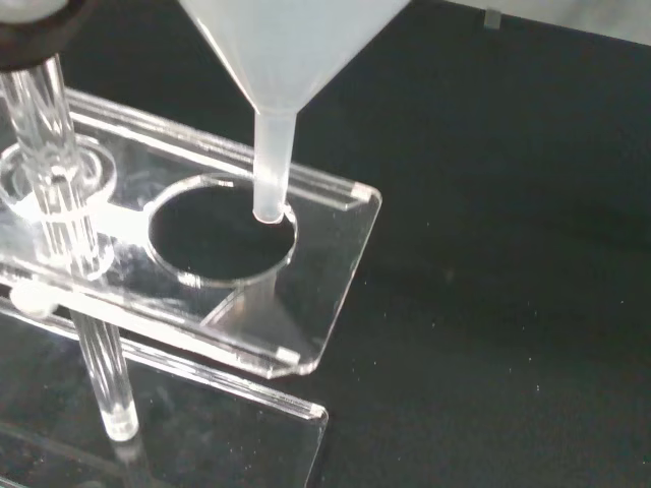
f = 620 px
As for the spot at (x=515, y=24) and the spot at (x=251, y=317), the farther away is the spot at (x=515, y=24).
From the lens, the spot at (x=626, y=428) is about 0.365 m away.
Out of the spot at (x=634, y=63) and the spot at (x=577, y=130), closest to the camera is the spot at (x=577, y=130).
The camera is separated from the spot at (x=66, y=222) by 0.182 m.
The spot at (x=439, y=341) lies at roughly 0.391 m from the camera.
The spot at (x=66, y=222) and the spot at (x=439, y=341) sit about 0.264 m from each other.
